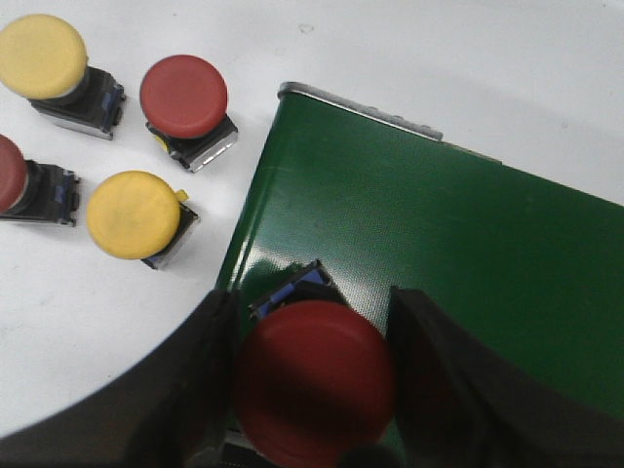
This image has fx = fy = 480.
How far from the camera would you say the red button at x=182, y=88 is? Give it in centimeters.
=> 21.2 cm from the camera.
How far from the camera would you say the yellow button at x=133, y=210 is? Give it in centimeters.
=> 20.2 cm from the camera.
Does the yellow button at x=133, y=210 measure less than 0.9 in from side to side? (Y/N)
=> N
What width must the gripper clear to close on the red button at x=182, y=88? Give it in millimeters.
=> About 37 mm across.
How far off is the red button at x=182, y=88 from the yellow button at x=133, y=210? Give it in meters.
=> Looks like 0.058 m.
